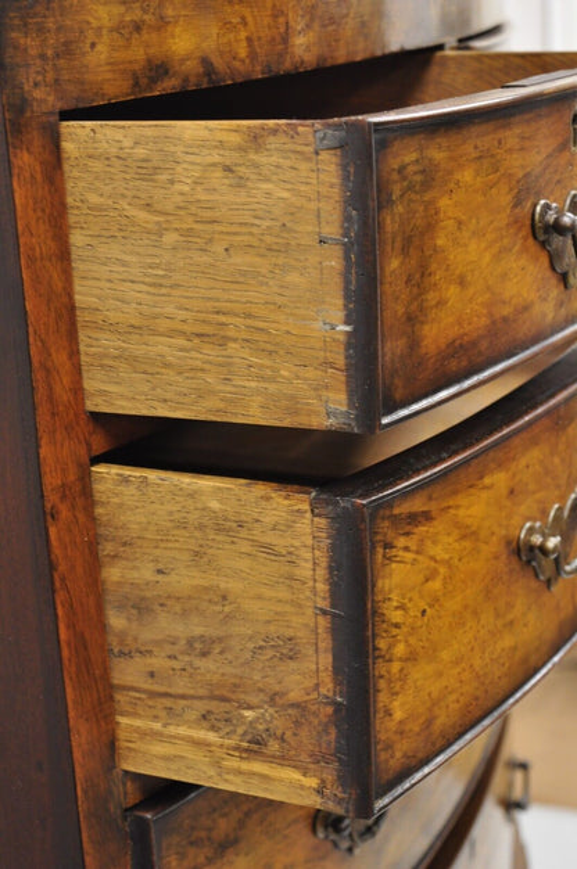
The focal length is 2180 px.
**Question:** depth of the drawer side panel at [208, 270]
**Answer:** about 106 centimeters

